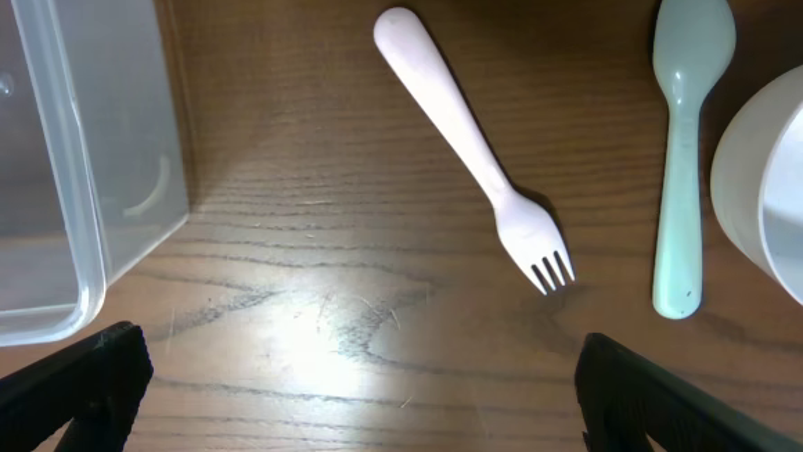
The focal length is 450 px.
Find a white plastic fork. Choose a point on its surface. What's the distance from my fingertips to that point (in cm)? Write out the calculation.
Where the fingertips would meet: at (354, 365), depth ≈ 9.5 cm
White plastic fork: at (530, 237), depth ≈ 21.7 cm
Forward = object depth - fingertip depth = 21.7 - 9.5 = 12.2 cm
Right of the fingertips ≈ 8.5 cm
Down from the fingertips ≈ -1.7 cm
Straight-line distance = sqrt(forward^2 + right^2 + down^2) = sqrt(12.2^2 + 8.5^2 + (-1.7)^2) = 15.0 cm
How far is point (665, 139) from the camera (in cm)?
21.0
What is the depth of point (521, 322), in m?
0.236
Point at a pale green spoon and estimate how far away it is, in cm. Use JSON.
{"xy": [694, 49], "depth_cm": 19.2}
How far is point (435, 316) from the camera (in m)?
0.238
